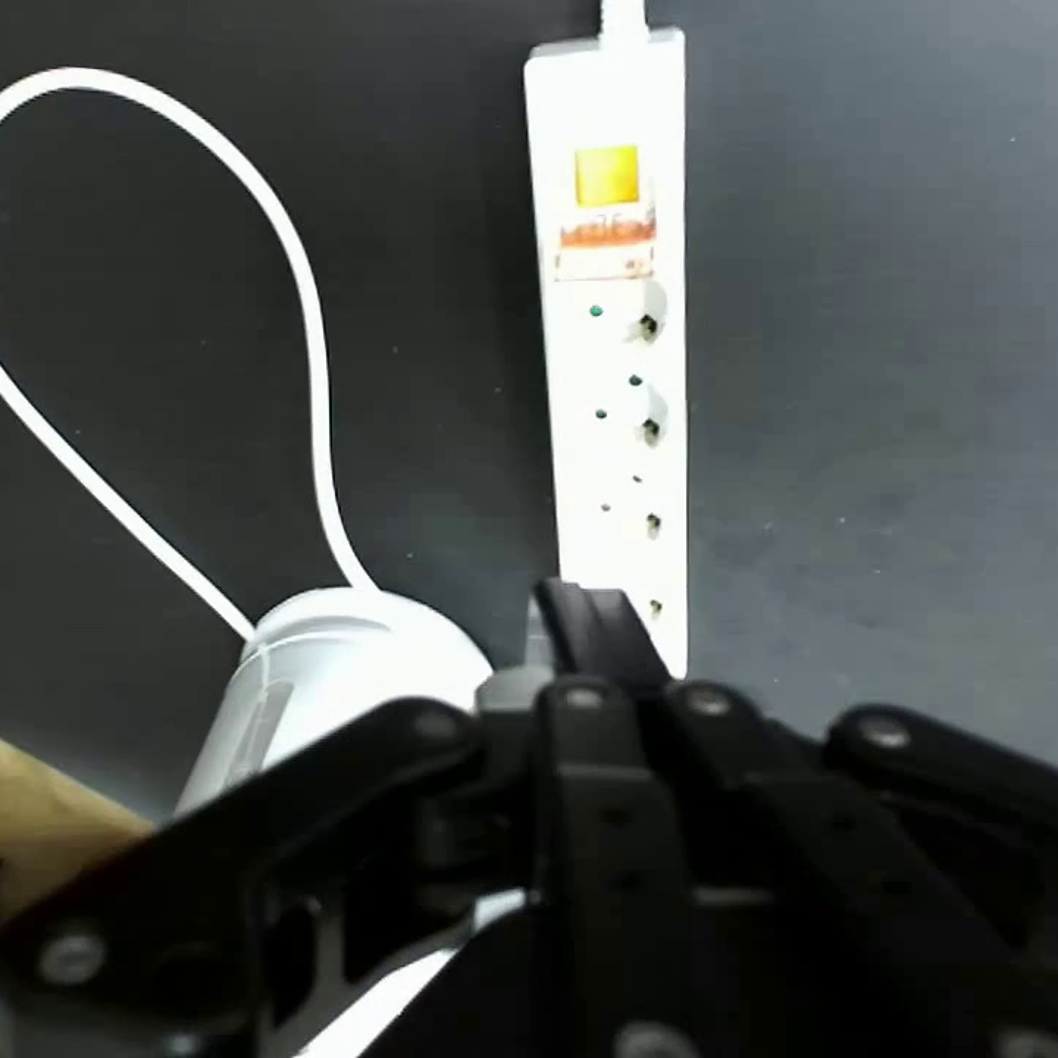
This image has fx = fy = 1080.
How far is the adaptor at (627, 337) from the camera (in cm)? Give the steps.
Physical size: about 5.1 cm
Edges: (545, 338), (686, 337)
Size in pixels = sqrt((686 - 545)^2 + (338 - 337)^2) = 141 px
Distance = focal length * physical size / size in pixels = 1080 * 5.1 / 141 = 39.1 cm
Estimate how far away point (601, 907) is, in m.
0.085
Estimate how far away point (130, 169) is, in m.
0.435
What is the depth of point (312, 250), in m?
0.436
